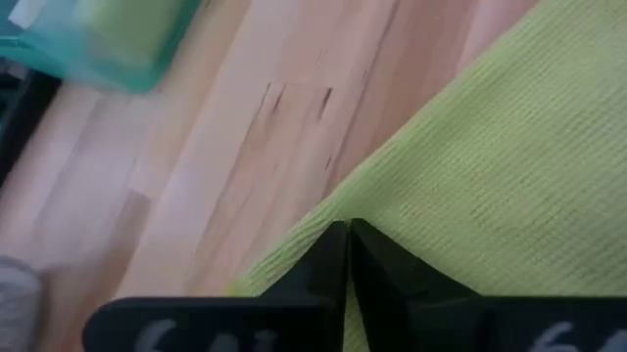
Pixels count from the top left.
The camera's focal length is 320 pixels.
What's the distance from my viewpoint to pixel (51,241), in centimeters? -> 20.5 centimeters
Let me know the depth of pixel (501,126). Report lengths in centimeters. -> 9.2 centimeters
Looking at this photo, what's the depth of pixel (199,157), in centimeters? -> 15.4 centimeters
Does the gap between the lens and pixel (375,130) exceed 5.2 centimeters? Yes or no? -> yes
